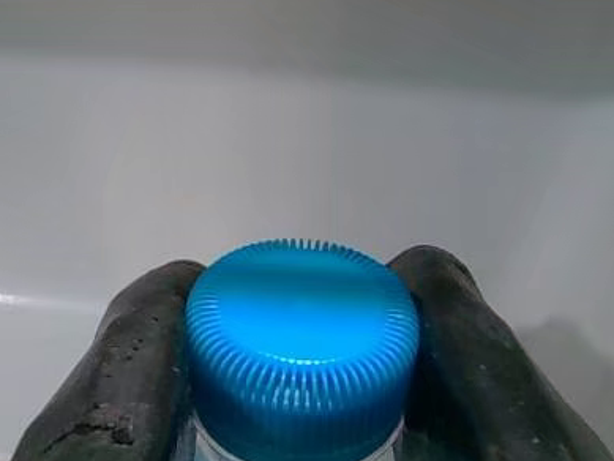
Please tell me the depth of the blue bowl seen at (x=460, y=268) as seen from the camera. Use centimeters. I'd need a view that shows the blue bowl, and this one doesn't.
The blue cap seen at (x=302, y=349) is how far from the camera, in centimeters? 7 centimetres from the camera.
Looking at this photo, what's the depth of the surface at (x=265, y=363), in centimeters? 7 centimetres, roughly.
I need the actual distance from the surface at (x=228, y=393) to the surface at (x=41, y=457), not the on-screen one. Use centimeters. Around 2 centimetres, point to point.
